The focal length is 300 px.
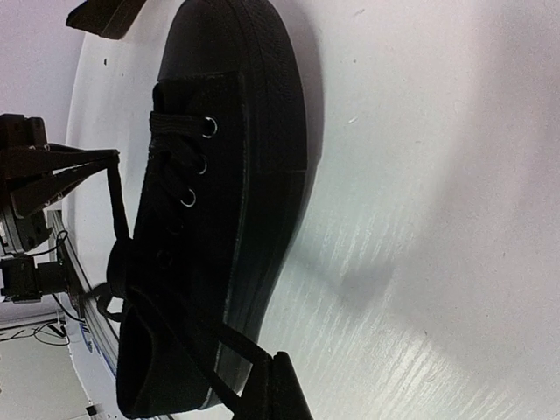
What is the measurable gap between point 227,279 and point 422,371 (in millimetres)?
91

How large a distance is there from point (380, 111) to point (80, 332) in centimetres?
66.4

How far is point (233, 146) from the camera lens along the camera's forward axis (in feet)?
0.374

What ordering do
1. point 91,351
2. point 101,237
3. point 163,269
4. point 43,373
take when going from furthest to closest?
point 43,373 > point 91,351 > point 101,237 > point 163,269

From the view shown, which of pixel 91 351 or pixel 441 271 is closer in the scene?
pixel 441 271

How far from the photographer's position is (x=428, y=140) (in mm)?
98

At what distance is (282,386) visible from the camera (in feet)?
0.234

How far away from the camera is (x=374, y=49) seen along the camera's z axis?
0.107 metres

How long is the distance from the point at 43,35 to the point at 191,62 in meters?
0.605

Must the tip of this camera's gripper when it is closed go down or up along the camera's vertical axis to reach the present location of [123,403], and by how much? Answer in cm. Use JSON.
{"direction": "down", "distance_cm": 6.7}

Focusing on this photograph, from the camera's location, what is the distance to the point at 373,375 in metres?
0.115

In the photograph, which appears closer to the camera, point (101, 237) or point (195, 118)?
point (195, 118)

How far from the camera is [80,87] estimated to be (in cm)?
45.3

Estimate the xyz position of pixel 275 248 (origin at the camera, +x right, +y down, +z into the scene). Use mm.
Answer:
(1, 16, 132)

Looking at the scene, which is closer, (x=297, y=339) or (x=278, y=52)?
(x=278, y=52)

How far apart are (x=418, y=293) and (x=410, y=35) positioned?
0.100 metres

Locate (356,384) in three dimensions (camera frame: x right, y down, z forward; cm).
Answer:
(3.9, 8.1, 12.1)

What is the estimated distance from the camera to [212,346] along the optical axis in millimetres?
137

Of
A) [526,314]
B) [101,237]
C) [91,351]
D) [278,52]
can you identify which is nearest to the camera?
[526,314]

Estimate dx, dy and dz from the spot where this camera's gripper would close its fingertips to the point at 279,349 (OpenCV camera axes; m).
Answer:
(0.001, 0.024, 0.058)

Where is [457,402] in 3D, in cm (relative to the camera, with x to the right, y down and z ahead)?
(7.4, 7.8, 8.9)

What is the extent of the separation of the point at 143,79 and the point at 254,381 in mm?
269

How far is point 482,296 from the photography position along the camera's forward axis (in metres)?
0.086

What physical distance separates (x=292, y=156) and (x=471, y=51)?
8.1 centimetres

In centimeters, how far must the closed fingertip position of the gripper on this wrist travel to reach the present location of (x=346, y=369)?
5.0

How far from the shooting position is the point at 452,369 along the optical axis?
9.2 centimetres

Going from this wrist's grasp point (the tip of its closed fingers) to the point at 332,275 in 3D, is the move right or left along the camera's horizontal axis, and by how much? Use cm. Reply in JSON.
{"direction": "right", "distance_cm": 2.4}
